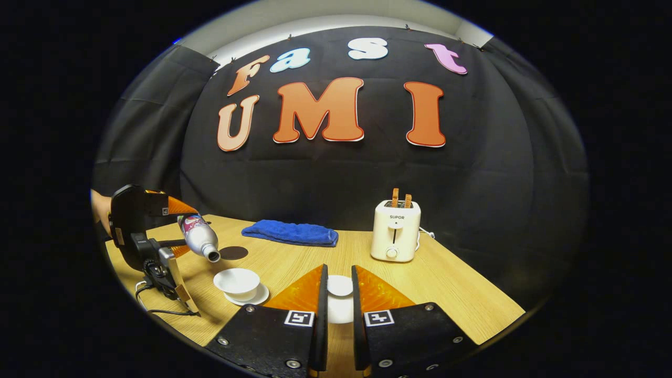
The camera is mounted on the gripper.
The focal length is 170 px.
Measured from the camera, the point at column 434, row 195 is 0.535 m away.
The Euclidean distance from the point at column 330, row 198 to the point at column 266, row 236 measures 0.286 m.
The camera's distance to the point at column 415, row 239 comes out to 0.369 m.
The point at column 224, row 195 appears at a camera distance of 0.712 m.
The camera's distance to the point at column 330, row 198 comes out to 0.629 m.
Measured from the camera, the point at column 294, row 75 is 0.575 m away.
